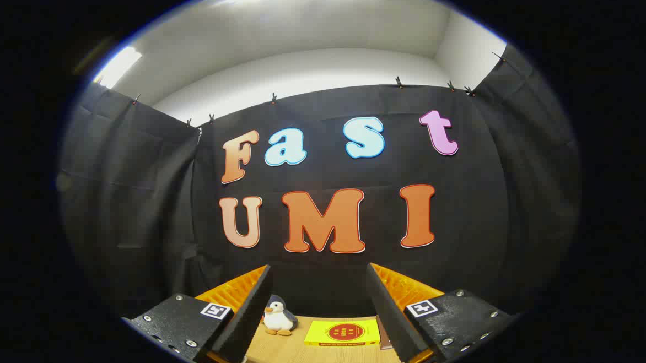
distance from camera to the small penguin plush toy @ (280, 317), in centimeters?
Around 44.5 cm.
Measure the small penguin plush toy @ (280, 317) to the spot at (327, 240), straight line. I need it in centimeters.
Around 40.4 cm.
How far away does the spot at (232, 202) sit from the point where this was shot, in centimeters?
Around 89.9 cm.
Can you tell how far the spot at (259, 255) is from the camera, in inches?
Around 30.3 in.
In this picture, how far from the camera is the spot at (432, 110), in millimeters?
Around 734 mm.
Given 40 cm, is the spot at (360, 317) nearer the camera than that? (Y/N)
N.
